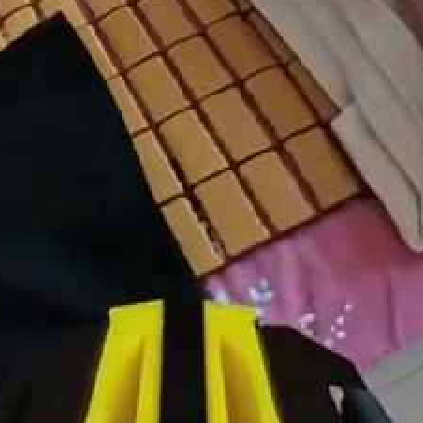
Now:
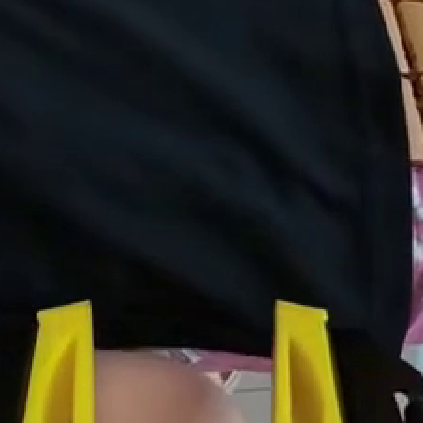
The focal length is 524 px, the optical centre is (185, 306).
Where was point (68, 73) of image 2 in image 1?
out of view
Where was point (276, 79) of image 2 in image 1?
[74, 259]
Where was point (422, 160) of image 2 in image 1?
[216, 266]
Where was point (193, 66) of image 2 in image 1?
[13, 278]
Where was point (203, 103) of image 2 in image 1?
[29, 305]
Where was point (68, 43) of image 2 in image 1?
out of view
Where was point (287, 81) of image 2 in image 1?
[82, 256]
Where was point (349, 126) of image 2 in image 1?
[141, 270]
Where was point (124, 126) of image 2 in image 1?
out of view
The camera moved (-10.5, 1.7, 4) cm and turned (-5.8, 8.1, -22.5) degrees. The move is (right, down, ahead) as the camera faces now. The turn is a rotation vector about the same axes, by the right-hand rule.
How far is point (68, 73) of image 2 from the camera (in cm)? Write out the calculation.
Same point in image 1: out of view, so can't triangulate
Depth ≈ 19.1 cm
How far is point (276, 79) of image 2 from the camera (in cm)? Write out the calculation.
Same point in image 1: (74, 259)
Lens distortion: too large to triangulate
Depth ≈ 19.4 cm
